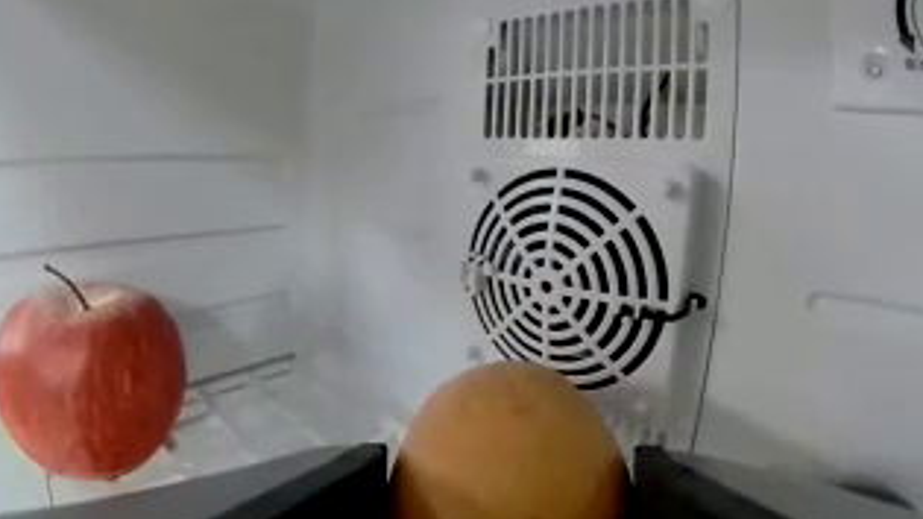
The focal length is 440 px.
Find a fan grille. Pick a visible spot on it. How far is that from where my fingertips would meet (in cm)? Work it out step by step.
Where the fingertips would meet: pixel (482, 439), depth ≈ 10.7 cm
Fan grille: pixel (578, 277), depth ≈ 13.8 cm
Ahead = object depth - fingertip depth = 13.8 - 10.7 = 3.1 cm
Right of the fingertips ≈ 2.9 cm
Down from the fingertips ≈ -3.8 cm
Straight-line distance = √(ahead² + right² + down²) = √(3.1² + 2.9² + (-3.8)²) = 5.7 cm
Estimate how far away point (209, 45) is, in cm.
19.2
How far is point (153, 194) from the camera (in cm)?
18.3
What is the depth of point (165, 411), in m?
0.135
